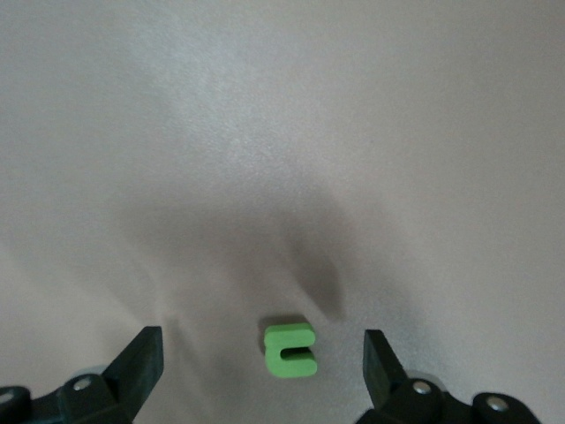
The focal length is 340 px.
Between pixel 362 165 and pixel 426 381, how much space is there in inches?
3.84

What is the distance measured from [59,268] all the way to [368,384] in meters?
0.152

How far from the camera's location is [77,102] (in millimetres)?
160

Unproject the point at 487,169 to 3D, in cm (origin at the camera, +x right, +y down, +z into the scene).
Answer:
(10.1, -2.3, 16.9)

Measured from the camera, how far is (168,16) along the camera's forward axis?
0.522 ft

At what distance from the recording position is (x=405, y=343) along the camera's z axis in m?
0.173

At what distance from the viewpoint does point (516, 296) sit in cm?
17.4

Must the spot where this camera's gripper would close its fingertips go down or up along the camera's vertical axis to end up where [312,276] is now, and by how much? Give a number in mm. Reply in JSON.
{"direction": "up", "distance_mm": 32}

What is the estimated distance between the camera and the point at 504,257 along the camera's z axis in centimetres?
17.2

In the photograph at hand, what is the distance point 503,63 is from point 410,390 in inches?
6.24

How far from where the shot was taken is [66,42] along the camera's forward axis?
158 mm

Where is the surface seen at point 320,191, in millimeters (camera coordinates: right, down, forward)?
(17, -12, 167)

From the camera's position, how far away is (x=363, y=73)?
16.4 centimetres

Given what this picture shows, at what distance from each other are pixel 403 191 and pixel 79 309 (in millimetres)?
169

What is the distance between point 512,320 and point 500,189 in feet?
0.222

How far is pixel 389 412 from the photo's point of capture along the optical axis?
0.289 feet

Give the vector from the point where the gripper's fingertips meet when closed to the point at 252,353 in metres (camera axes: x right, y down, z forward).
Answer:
(-0.006, 0.007, 0.007)

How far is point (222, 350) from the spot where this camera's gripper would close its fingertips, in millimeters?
22

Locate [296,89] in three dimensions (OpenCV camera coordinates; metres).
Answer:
(0.005, -0.060, 0.163)

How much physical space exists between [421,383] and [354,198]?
0.088 m

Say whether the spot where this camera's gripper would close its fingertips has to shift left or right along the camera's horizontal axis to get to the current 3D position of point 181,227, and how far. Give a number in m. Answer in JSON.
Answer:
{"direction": "left", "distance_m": 0.040}

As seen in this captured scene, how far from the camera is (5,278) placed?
0.164 meters
